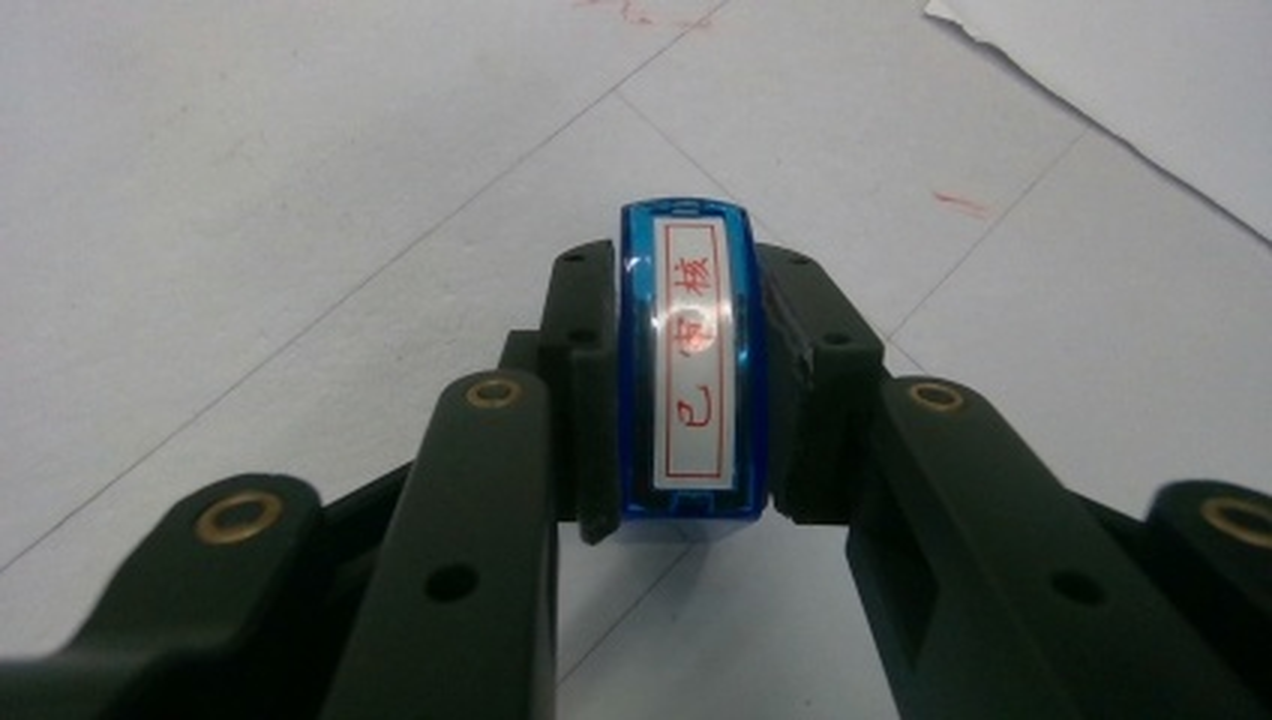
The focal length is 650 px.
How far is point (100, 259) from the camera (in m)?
0.147
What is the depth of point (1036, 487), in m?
0.065
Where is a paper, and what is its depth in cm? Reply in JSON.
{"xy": [1159, 67], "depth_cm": 17.2}
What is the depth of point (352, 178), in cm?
15.6
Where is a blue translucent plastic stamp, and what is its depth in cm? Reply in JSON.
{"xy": [691, 310], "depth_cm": 10.1}
